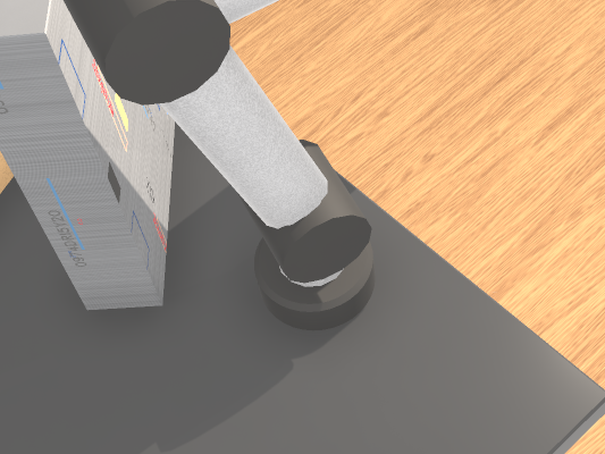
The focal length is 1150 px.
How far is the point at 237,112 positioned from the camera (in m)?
0.62

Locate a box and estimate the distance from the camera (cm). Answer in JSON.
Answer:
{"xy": [66, 132], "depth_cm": 66.8}

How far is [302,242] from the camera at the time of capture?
0.72 meters

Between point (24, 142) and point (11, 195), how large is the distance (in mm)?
247

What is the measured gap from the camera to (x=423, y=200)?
194.0 cm

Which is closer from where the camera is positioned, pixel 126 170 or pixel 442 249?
pixel 126 170

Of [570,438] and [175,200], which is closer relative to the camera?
[570,438]

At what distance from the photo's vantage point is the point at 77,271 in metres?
0.80

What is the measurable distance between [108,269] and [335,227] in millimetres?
173

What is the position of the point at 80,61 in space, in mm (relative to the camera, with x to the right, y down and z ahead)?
(-128, -95, 661)

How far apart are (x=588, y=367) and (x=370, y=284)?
1021mm

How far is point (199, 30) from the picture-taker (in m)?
0.54

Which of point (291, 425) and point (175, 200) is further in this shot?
point (175, 200)

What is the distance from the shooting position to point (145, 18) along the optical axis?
0.52m

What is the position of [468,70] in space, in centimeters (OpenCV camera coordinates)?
(30.1, -28.3, 208.5)

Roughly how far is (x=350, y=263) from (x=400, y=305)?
0.05 metres

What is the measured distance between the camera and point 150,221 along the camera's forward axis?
32.18 inches

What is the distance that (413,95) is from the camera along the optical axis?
2067 millimetres
